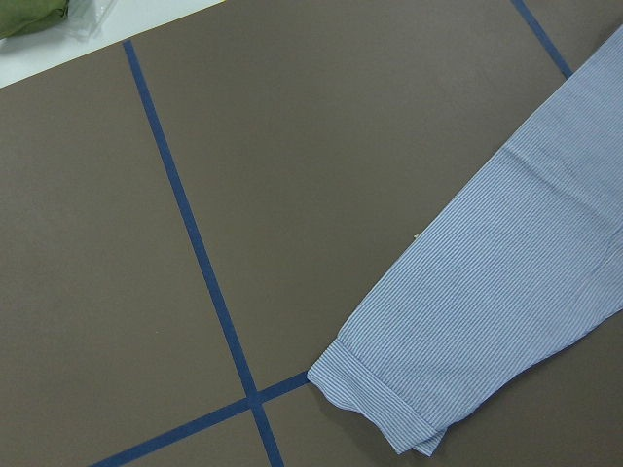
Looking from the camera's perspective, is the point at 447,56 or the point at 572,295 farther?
the point at 447,56

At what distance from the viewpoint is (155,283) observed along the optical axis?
41.4 cm

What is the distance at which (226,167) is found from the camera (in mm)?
443

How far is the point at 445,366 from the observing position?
37.7cm

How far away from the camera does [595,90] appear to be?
0.44m

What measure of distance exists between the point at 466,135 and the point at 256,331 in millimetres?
272

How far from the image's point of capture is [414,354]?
381 millimetres

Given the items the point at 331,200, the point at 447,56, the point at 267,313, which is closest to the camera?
the point at 267,313

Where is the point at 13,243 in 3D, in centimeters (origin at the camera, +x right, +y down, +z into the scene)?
(-28.6, 0.7, 43.2)

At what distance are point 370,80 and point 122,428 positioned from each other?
0.40m

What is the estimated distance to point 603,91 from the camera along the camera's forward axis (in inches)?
17.42

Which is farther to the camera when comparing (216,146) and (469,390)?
(216,146)

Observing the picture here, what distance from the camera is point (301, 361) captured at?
0.39 meters

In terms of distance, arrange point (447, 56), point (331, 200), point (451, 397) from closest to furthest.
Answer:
point (451, 397)
point (331, 200)
point (447, 56)

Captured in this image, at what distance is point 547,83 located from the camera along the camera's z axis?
450mm

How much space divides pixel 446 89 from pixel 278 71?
171 mm

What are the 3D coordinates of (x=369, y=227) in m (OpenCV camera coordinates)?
(0.053, -0.008, 0.419)

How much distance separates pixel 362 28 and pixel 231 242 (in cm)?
26.6

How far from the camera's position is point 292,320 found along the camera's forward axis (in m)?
0.40

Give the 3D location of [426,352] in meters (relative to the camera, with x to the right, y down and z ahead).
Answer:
(0.097, 0.098, 0.381)

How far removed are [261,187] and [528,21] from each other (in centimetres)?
32.8

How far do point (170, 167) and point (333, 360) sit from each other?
0.24 m

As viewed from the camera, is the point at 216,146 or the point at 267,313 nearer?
the point at 267,313
